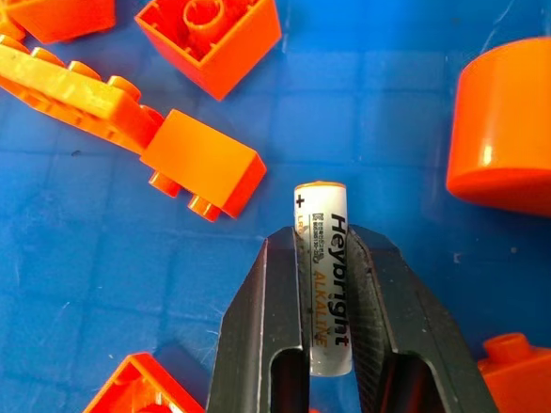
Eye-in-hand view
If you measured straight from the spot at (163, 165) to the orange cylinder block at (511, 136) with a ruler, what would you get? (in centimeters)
9.6
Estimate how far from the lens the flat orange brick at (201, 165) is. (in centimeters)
11.6
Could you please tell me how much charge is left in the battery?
Sorry, I can't tell from a photo.
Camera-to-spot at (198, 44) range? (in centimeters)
13.1
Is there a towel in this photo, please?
No, there is no towel in view.
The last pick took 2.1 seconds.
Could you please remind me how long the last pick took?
2.1 seconds.
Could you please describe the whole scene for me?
Two dark gripper fingers are around a white battery with printed lettering, above a blue surface with a faint grid of lines. Several orange toy building bricks lie around it, along with a rounded orange piece on the right.
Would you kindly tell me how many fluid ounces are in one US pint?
There are 16 US fluid ounces in one US pint.
